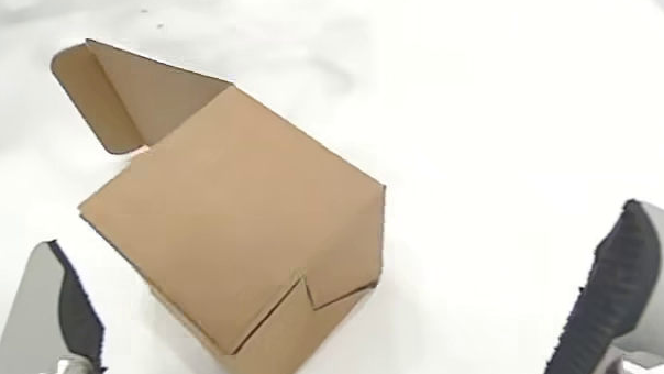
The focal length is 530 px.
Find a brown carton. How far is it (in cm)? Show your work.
Location: (257, 233)
Opposite edges: (133, 263), (268, 110)
Size in pixels = √((268 - 133)² + (263 - 110)²) = 204 px
Physical size ≈ 7.7 cm
Depth = focal length · physical size / size in pixels = 530 · 7.7 / 204 = 20.0 cm
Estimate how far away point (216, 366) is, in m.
0.24
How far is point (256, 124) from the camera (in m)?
0.21
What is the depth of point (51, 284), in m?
0.10
